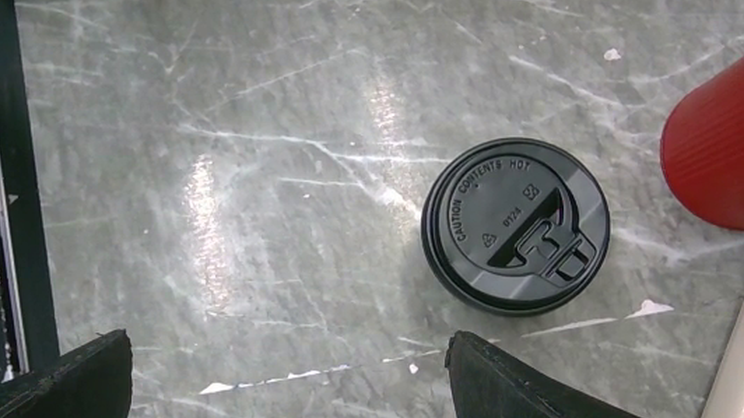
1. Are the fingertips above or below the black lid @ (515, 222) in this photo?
Below.
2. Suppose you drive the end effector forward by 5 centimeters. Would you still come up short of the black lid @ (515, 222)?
Yes.
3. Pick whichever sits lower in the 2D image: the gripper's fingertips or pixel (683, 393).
Pixel (683, 393).
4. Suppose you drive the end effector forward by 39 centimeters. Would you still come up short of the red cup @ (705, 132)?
No.
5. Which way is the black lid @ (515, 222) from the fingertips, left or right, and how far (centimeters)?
10 centimeters to the right.
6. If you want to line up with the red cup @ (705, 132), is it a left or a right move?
Right.
